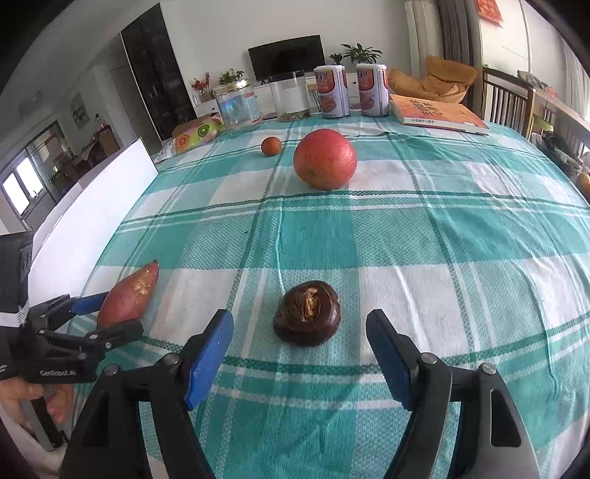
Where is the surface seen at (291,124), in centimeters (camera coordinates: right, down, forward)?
(-1.5, -27.6, 43.1)

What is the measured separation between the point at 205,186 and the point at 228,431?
1.034 feet

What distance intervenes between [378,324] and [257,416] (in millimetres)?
91

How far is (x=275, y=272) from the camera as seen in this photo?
18.3 cm

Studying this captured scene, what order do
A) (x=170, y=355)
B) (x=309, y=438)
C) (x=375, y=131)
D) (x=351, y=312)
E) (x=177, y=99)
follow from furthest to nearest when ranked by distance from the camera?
(x=177, y=99) → (x=375, y=131) → (x=351, y=312) → (x=309, y=438) → (x=170, y=355)

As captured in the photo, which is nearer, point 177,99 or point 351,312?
point 351,312

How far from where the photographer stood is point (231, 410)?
114 millimetres

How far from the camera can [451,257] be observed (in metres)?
0.159

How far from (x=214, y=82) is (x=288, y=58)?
1.015m

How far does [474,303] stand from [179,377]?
18.6 cm

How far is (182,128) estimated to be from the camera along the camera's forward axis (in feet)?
7.531

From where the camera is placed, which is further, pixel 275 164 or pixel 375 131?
pixel 375 131

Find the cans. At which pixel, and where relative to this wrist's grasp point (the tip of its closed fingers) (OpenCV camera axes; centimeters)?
(332, 92), offset (6.7, -36.3, 24.4)

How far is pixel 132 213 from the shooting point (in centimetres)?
32.4

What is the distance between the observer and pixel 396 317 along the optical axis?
5.46 inches

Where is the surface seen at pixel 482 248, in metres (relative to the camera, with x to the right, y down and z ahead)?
(0.165, -0.005, 0.156)

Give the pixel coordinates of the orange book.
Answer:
(439, 112)

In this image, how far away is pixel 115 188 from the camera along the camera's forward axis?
0.299 metres

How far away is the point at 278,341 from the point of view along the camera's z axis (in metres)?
0.143
